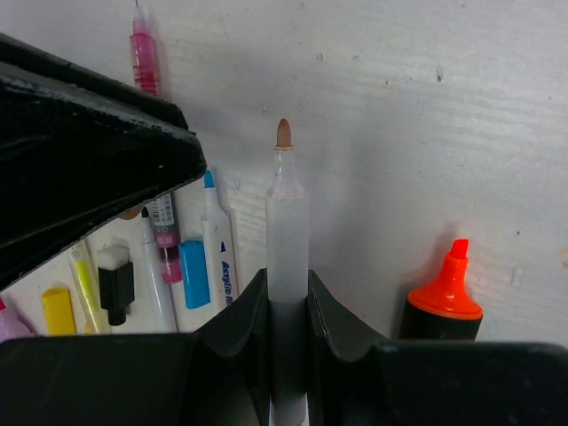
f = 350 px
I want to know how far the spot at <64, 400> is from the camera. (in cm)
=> Roughly 3.1 centimetres
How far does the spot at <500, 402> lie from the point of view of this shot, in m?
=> Roughly 0.030 metres
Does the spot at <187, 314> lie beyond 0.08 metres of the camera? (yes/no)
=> Yes
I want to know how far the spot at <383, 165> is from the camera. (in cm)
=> Roughly 13.4 centimetres
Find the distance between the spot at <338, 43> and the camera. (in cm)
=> Roughly 12.8 centimetres
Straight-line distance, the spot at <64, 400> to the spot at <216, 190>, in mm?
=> Roughly 129 millimetres
